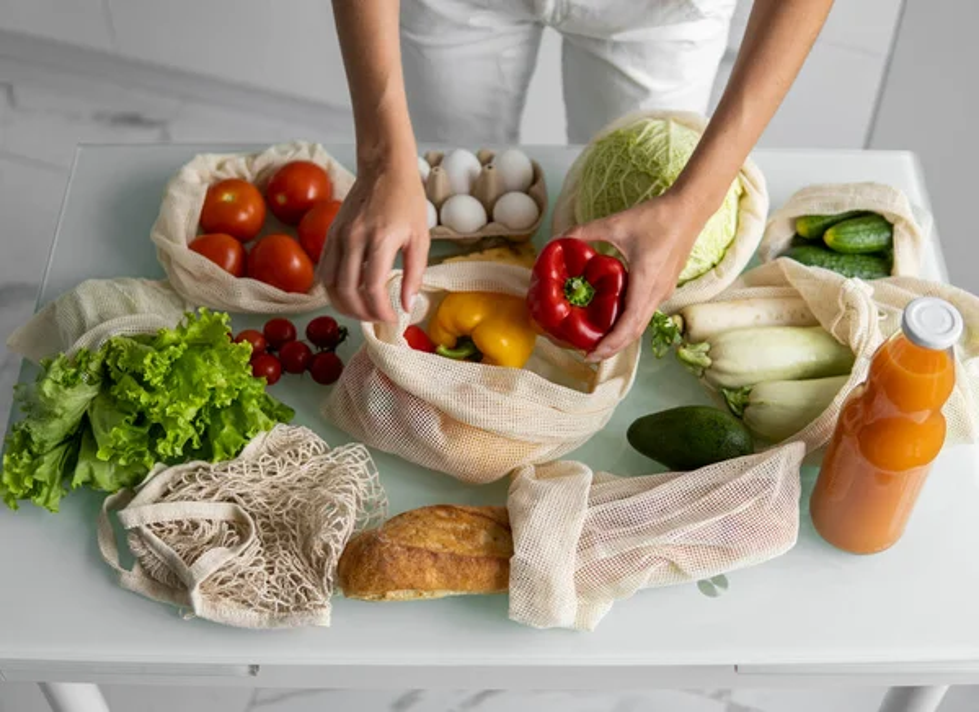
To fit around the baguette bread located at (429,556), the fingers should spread 7.2 cm.
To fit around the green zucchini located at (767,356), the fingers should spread 4.5 cm.
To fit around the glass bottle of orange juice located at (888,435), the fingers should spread 7.9 cm.
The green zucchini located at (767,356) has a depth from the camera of 158.7 cm.
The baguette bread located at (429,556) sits 148.0 cm from the camera.
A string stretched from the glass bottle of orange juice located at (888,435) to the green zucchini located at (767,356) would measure 19.5 cm.
